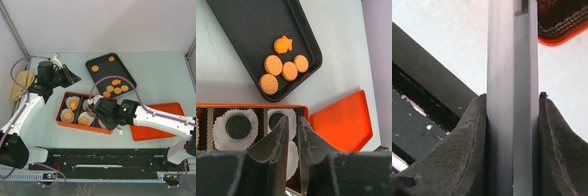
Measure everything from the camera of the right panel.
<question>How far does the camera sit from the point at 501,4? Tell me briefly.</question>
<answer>Approximately 127 mm.</answer>
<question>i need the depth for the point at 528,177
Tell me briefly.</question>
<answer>Looks like 112 mm.</answer>
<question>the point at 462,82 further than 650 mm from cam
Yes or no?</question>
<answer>No.</answer>
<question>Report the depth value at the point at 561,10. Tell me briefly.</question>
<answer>The camera is 242 mm from the point at 561,10.</answer>
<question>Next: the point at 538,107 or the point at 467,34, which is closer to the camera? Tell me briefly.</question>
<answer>The point at 538,107, by the look of it.</answer>
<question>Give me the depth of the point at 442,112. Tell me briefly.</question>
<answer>I'd say 321 mm.</answer>
